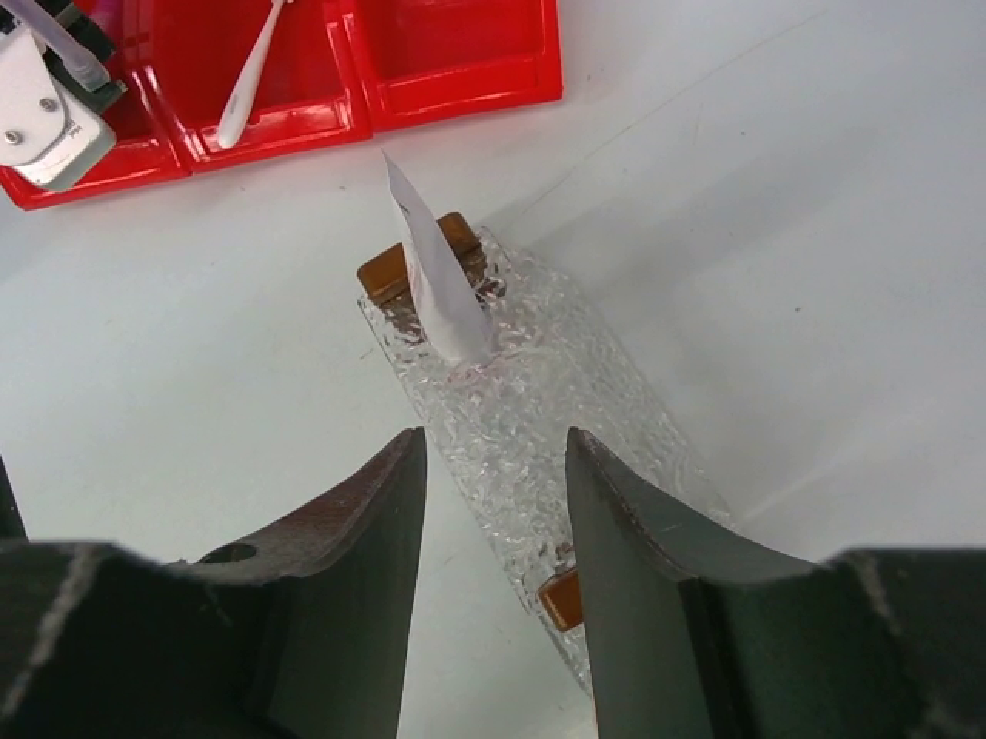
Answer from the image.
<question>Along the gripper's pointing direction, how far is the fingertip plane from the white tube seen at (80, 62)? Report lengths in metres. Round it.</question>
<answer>Roughly 0.20 m</answer>
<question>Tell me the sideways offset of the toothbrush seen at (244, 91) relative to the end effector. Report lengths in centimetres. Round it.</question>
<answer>Left: 16 cm</answer>
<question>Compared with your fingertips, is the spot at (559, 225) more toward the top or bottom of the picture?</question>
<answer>Top</answer>
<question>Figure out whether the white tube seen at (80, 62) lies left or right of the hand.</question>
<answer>Left</answer>
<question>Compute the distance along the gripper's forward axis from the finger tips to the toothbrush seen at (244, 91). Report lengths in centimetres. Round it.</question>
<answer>Roughly 28 cm</answer>
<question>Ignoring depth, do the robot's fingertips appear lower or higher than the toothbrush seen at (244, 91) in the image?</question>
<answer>Lower</answer>
